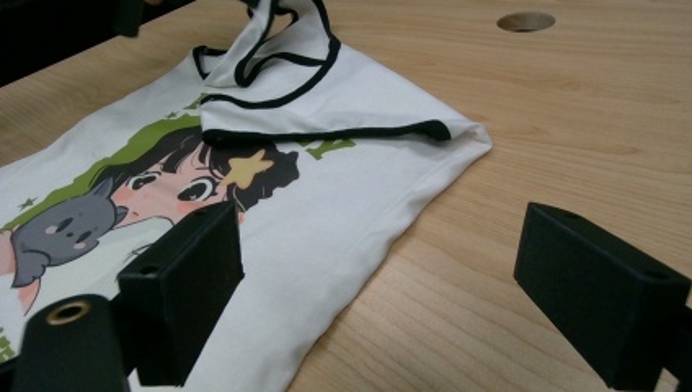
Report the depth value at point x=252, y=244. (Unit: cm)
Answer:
18.9 cm
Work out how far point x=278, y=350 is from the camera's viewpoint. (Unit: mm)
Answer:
145 mm
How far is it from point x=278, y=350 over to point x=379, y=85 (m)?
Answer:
0.198 m
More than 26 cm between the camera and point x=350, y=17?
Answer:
yep
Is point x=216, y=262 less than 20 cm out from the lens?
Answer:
yep
